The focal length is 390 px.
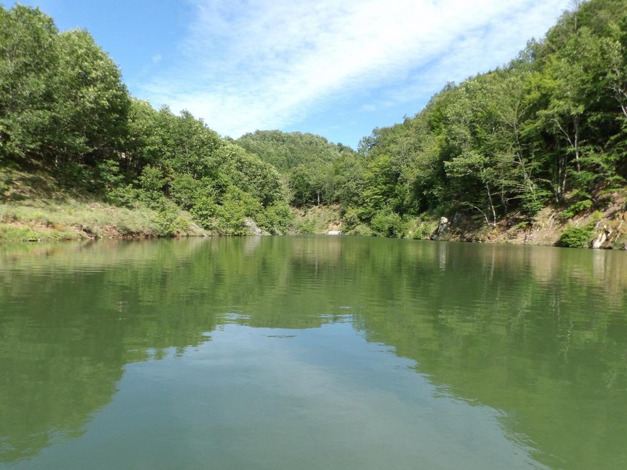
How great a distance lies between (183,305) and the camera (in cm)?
848

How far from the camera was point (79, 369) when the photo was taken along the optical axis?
4801 millimetres

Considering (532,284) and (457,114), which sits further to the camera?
(457,114)

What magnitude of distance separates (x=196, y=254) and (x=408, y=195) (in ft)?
178

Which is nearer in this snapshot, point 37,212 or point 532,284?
point 532,284

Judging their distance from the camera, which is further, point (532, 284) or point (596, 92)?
point (596, 92)

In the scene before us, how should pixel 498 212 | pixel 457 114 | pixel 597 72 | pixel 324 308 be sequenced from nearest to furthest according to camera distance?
pixel 324 308 → pixel 597 72 → pixel 498 212 → pixel 457 114

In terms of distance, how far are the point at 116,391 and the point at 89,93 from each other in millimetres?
38651

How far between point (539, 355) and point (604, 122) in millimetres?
43703

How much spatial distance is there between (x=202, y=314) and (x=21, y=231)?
24599 mm

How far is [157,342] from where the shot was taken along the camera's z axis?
6012 mm

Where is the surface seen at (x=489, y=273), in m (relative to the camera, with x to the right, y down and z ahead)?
(6.76, 1.49, 15.05)

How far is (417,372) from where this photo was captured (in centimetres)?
507

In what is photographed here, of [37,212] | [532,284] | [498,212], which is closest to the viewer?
[532,284]

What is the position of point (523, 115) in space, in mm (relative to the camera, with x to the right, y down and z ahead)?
(24521, -13925, 45812)

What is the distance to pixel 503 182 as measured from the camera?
43156 mm

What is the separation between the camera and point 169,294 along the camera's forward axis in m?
9.60

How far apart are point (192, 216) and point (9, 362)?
44.5 meters

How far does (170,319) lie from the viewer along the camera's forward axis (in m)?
7.36

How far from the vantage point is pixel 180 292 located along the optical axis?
9.87 metres

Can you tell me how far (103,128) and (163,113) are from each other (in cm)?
1261

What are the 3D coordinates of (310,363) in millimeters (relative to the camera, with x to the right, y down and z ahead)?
(-46, 1764, 5363)

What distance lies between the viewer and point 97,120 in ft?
131
